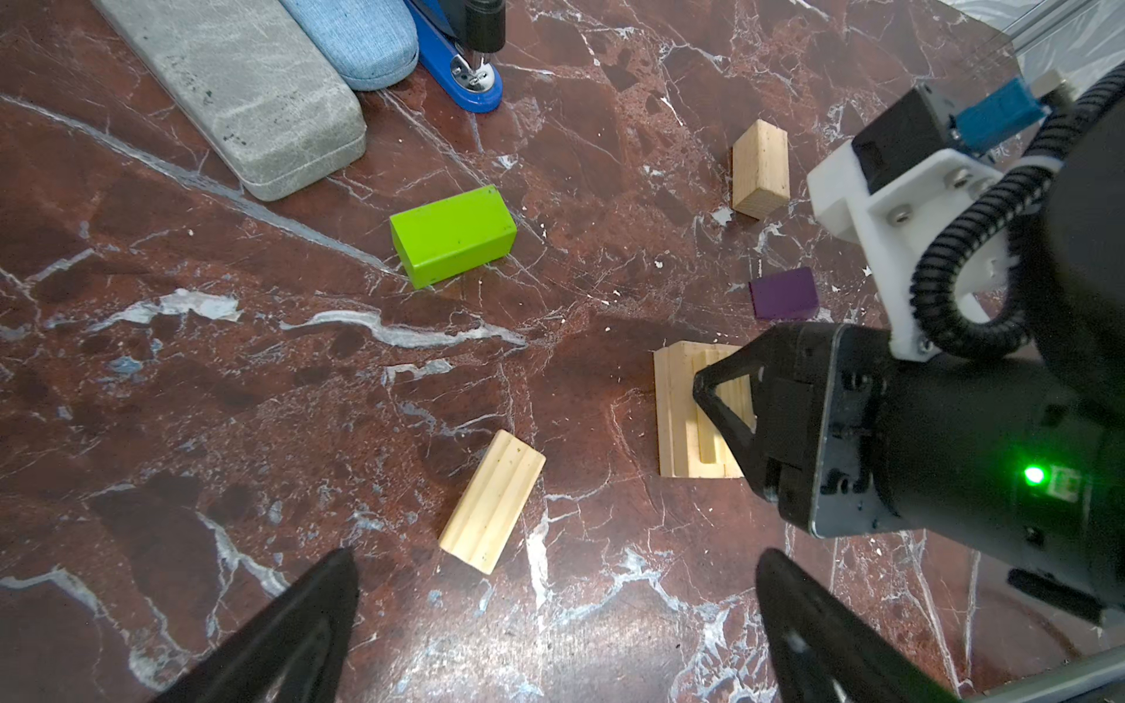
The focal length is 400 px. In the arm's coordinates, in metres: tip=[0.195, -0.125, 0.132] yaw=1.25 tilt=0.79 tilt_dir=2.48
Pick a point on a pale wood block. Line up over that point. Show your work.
Pale wood block: at (697, 455)
Going straight down, the gripper lands at: (482, 521)
Offset right in the picture ≈ 0.117 m
Offset up in the picture ≈ 0.031 m
Picture right, in the arm's axes = (cos(yaw), sin(yaw)) = (cos(1.25), sin(1.25)) = (0.315, 0.949)
Picture up, in the arm's axes = (-sin(yaw), cos(yaw)) = (-0.949, 0.315)
Move = offset right * picture right + offset up * picture up = 0.117 * (0.315, 0.949) + 0.031 * (-0.949, 0.315) = (0.007, 0.121) m
New position = tip + move = (0.195, -0.125) + (0.007, 0.121) = (0.202, -0.004) m
Length of the move = sqrt(0.007^2 + 0.121^2) = 0.121 m
Lined up to begin with (within 0.02 m)? 0.121 >= 0.02, so no
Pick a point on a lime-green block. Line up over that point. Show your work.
Lime-green block: at (451, 235)
Going straight down, the gripper lands at: (482, 521)
Offset right in the picture ≈ -0.026 m
Offset up in the picture ≈ 0.136 m
Picture right, in the arm's axes = (cos(yaw), sin(yaw)) = (cos(1.25), sin(1.25)) = (0.315, 0.949)
Picture up, in the arm's axes = (-sin(yaw), cos(yaw)) = (-0.949, 0.315)
Move = offset right * picture right + offset up * picture up = -0.026 * (0.315, 0.949) + 0.136 * (-0.949, 0.315) = (-0.137, 0.018) m
New position = tip + move = (0.195, -0.125) + (-0.137, 0.018) = (0.058, -0.107) m
Length of the move = sqrt((-0.137)^2 + 0.018^2) = 0.138 m
Lined up to begin with (within 0.02 m)? 0.138 >= 0.02, so no
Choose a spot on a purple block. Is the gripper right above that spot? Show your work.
Purple block: at (783, 294)
Going straight down, the gripper lands at: (482, 521)
Offset right in the picture ≈ 0.215 m
Offset up in the picture ≈ 0.141 m
Picture right, in the arm's axes = (cos(yaw), sin(yaw)) = (cos(1.25), sin(1.25)) = (0.315, 0.949)
Picture up, in the arm's axes = (-sin(yaw), cos(yaw)) = (-0.949, 0.315)
Move = offset right * picture right + offset up * picture up = 0.215 * (0.315, 0.949) + 0.141 * (-0.949, 0.315) = (-0.066, 0.248) m
New position = tip + move = (0.195, -0.125) + (-0.066, 0.248) = (0.129, 0.123) m
Length of the move = sqrt((-0.066)^2 + 0.248^2) = 0.257 m
Lined up (within 0.02 m)? 0.257 >= 0.02, so no
